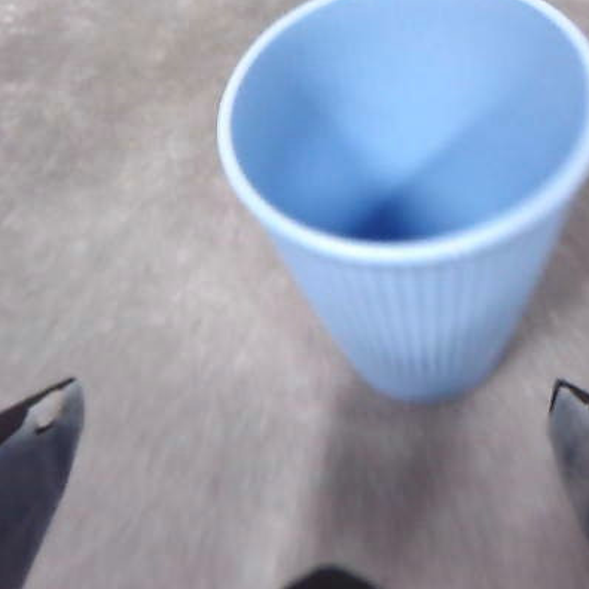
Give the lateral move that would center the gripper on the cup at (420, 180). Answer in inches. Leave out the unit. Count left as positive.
-1.3
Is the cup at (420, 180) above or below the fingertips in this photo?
above
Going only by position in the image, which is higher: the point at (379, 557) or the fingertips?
the fingertips
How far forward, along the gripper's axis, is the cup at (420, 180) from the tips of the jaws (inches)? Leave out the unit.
3.6
